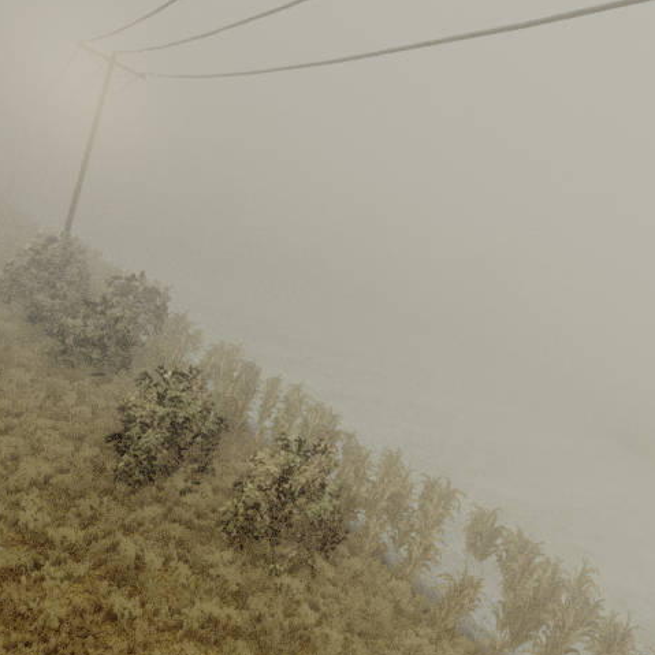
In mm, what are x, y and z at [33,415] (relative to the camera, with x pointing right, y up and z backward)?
(-8294, -2478, -11748)

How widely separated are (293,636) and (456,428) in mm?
20221

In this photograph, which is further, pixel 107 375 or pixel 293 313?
pixel 293 313

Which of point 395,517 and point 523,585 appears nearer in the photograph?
point 523,585

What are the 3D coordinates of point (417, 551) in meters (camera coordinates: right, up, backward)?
(2.19, -5.54, -10.85)

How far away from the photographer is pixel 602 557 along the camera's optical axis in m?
17.2

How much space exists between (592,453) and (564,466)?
294 inches

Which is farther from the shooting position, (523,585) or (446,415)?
(446,415)

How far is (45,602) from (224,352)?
13700 mm

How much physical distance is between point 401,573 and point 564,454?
23.8m

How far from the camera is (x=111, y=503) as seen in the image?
374 inches

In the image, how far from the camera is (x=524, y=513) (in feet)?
60.5

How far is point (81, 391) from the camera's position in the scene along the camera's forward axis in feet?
45.1

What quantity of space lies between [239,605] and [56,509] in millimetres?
4518

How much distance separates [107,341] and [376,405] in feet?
50.7

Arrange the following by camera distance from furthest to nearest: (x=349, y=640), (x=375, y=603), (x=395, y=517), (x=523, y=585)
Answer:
(x=395, y=517), (x=523, y=585), (x=375, y=603), (x=349, y=640)

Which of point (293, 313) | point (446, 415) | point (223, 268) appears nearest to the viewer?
point (446, 415)
